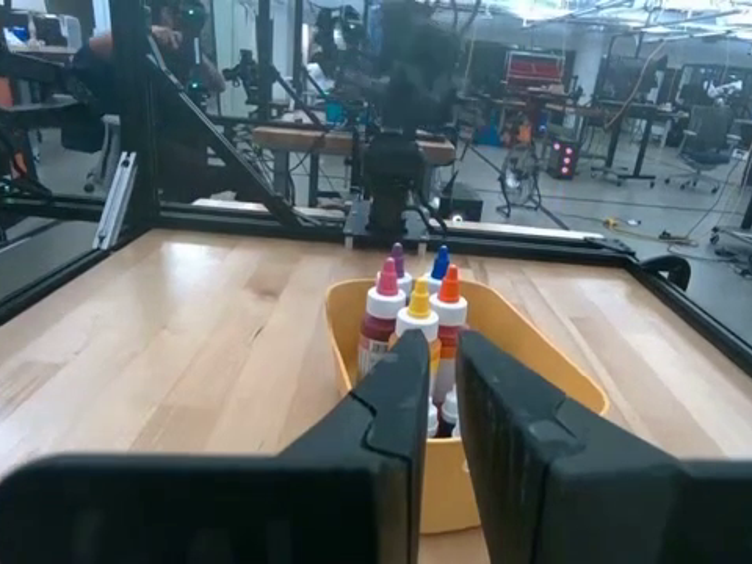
Q1. Under 400 mm from my fingertips to the white cap seen at 450,310? (yes/no)
A1. Yes

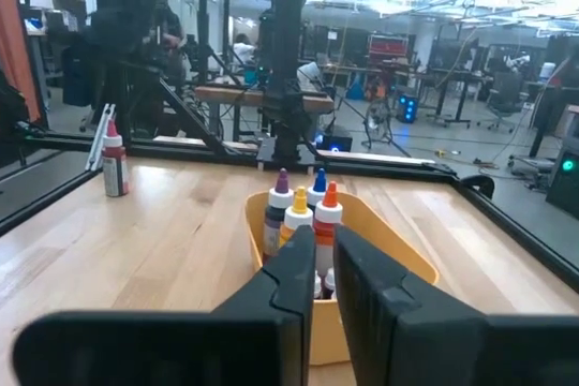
Q2. Under 380 mm from my fingertips to the white cap seen at 280,202? (yes/no)
A2. Yes

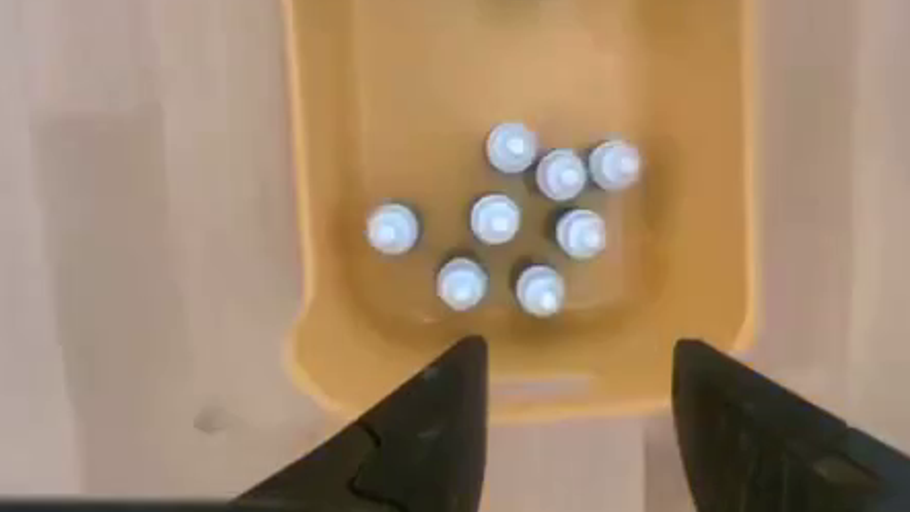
Q3. Under 80 mm from my fingertips to the cap seen at 462,278? (yes/no)
A3. No

